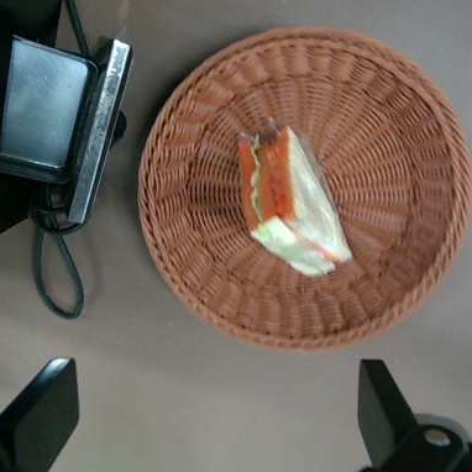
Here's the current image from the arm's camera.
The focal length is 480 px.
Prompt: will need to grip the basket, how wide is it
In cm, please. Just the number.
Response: 28.9

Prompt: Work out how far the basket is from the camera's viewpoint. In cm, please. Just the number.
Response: 43.4

